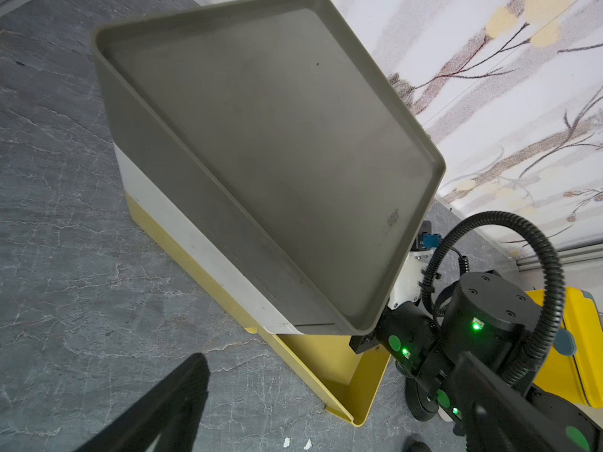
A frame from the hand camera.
(1) Is the spot at [437, 203] nearer than 250 millimeters to the camera or not?
Solution: No
(2) Please compare the spot at [278, 221] and the spot at [389, 190] and say which is nearer to the camera.
Solution: The spot at [278, 221]
(3) Tell me: the spot at [420, 101] or the spot at [556, 305], which is nearer the camera?
Solution: The spot at [556, 305]
(4) Where along the depth axis is the spot at [577, 344], counting from the camera?
Solution: 459 millimeters
(5) Report the depth value at the spot at [472, 137].
Solution: 509 millimeters
(6) Report the point-to-point distance between the spot at [420, 101] and the spot at [472, 137].
Solution: 143 millimeters
